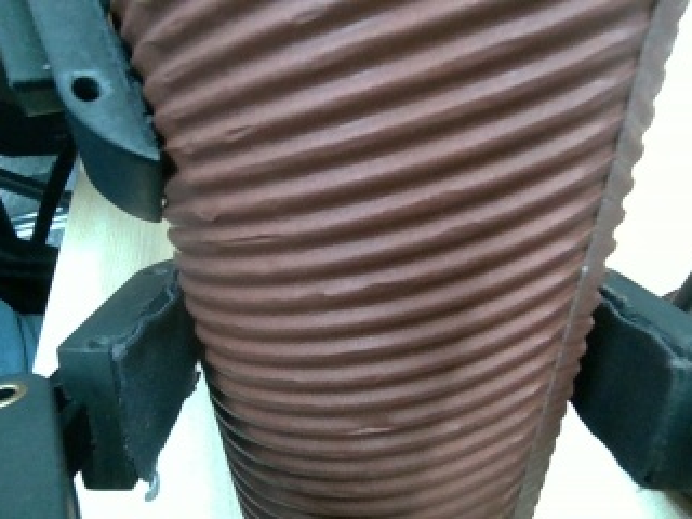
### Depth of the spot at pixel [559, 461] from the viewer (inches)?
6.7

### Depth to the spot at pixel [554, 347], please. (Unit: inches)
2.4

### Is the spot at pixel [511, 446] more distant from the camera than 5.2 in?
no

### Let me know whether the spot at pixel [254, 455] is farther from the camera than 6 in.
no

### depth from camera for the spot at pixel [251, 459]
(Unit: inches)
2.7

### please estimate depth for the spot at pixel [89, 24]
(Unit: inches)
2.4

